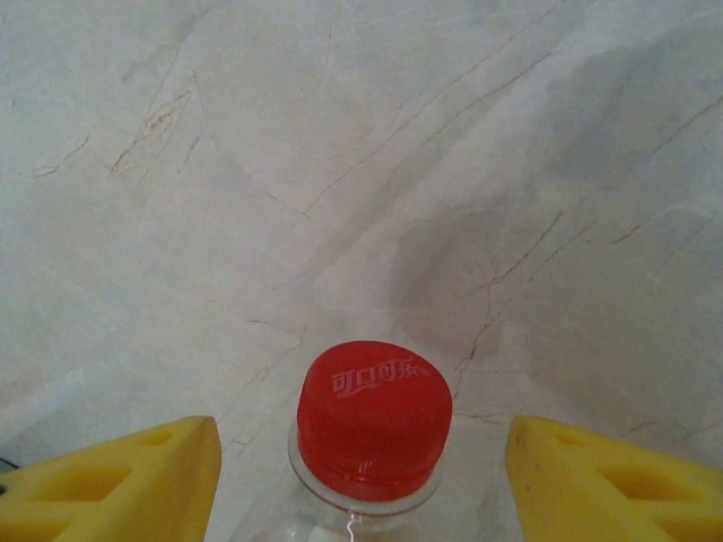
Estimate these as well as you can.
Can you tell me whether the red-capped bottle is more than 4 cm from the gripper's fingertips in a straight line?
no
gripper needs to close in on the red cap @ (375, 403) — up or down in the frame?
up
